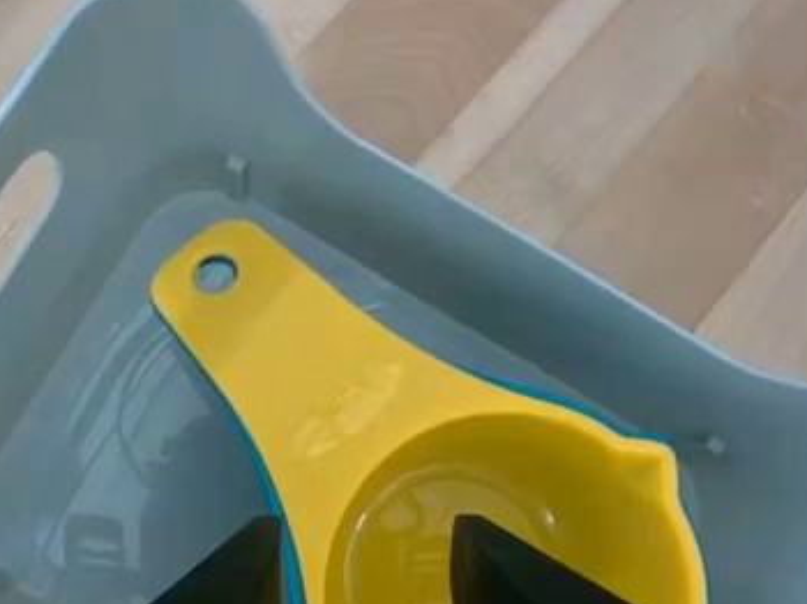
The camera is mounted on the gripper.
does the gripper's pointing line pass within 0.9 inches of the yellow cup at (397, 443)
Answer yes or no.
yes
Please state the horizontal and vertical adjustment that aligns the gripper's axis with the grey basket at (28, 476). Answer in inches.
left by 3.2 inches; down by 1.1 inches
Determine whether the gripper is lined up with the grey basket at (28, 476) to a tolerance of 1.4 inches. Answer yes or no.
no
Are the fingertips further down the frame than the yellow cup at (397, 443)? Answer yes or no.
yes
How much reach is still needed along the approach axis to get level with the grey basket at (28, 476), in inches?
3.3 inches
